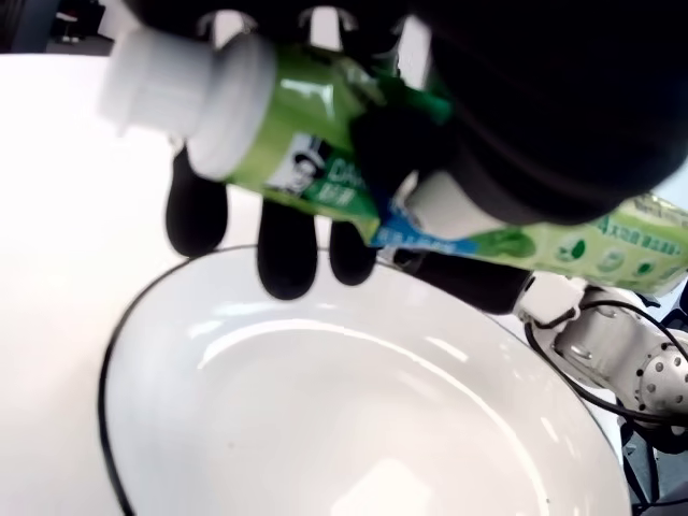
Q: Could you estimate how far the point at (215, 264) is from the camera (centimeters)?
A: 13.8 cm
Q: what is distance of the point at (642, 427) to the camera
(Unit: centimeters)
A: 17.6 cm
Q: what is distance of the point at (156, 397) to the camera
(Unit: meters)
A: 0.104 m
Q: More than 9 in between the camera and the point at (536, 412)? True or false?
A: false
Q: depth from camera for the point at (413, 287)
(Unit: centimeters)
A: 18.4 cm
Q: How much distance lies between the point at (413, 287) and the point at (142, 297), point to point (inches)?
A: 4.3 in
